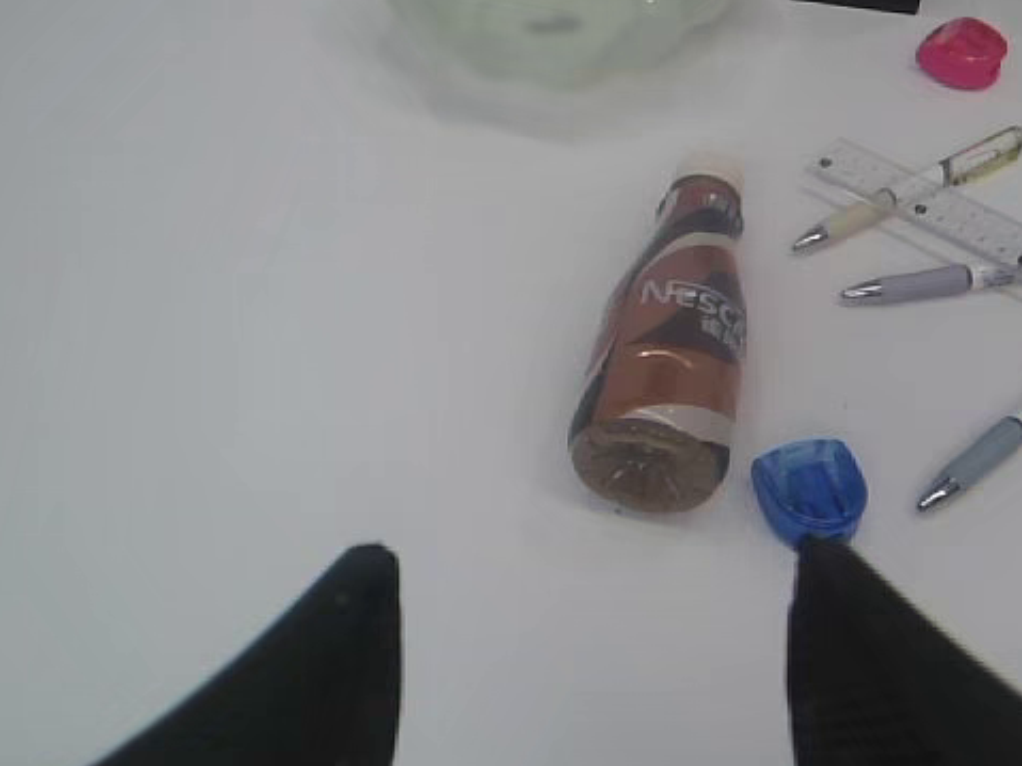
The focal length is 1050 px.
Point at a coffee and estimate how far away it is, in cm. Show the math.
Pixel: (664, 344)
Opposite edges: (600, 331), (743, 352)
Size in pixels = √((743 − 600)² + (352 − 331)²) = 145 px
Actual size ≈ 5.4 cm
Depth = focal length × actual size / size in pixels = 1050 × 5.4 / 145 = 39.1 cm
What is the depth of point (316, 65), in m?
0.574
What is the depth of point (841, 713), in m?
0.099
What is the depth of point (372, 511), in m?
0.400
